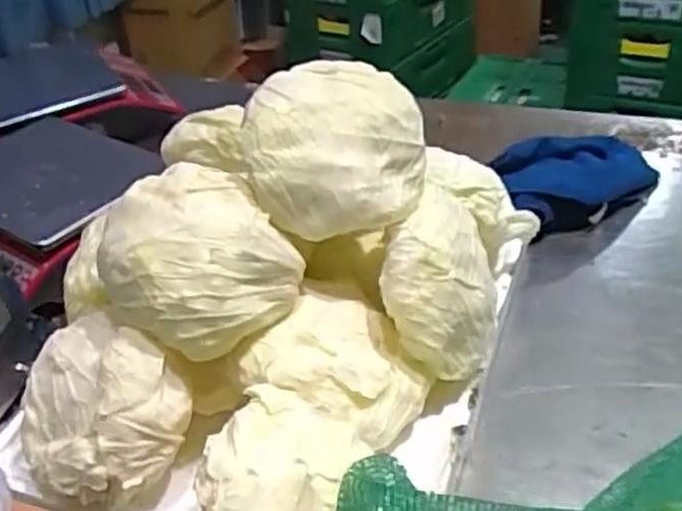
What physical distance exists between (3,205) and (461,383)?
59.0 cm

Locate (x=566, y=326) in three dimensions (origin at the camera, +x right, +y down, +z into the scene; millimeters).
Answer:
(249, 79, 837)

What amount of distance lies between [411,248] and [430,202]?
6.4 centimetres

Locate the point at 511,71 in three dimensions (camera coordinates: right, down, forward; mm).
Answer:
(565, -611, 2506)

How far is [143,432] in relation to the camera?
1.976 feet

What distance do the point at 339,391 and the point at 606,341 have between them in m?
0.336

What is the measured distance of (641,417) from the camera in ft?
2.329

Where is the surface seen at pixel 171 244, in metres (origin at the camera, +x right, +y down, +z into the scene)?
(-0.137, -0.009, 0.605)

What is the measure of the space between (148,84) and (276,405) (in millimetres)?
876

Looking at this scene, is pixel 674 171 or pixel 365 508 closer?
pixel 365 508

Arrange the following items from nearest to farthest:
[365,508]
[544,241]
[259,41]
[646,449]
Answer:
[365,508], [646,449], [544,241], [259,41]

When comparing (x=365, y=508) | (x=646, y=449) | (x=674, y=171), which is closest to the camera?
(x=365, y=508)

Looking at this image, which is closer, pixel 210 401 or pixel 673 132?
pixel 210 401

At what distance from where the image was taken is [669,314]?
2.734 ft

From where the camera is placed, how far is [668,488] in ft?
2.101

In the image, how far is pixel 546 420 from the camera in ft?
2.355

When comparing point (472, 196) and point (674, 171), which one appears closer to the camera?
point (472, 196)

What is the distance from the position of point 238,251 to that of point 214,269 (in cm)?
2.4

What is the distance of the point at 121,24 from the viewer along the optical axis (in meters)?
2.080

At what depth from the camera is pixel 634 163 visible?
41.13 inches

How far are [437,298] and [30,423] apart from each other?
0.367 meters

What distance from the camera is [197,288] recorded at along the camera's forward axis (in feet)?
1.962

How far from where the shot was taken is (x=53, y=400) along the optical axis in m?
0.645
